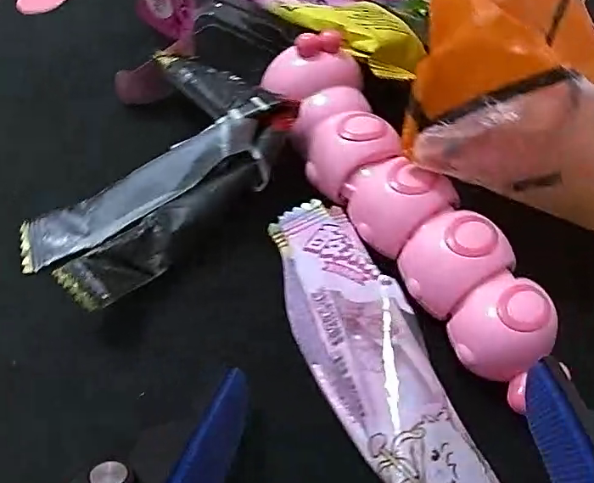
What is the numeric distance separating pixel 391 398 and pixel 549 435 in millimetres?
38

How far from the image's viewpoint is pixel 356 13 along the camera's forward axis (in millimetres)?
201

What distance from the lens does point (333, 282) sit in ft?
0.46

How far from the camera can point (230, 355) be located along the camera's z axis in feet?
0.46

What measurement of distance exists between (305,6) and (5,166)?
0.14 meters

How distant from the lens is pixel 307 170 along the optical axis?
169mm

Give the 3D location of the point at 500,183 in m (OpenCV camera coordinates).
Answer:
(0.058, -0.017, 0.141)

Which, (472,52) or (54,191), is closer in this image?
(472,52)

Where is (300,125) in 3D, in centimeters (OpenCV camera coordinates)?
(0.1, -3.8, 17.1)

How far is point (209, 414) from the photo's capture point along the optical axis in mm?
98

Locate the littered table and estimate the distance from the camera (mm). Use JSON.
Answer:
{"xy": [67, 59], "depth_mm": 225}

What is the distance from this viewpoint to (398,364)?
0.12 metres

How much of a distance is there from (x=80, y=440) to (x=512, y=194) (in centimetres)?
13.9

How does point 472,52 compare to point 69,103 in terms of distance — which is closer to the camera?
point 472,52

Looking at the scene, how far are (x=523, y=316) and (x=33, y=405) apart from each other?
0.440 ft

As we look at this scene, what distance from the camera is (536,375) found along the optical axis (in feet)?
0.33

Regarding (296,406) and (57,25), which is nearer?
(296,406)

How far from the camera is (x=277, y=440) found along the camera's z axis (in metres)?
0.13
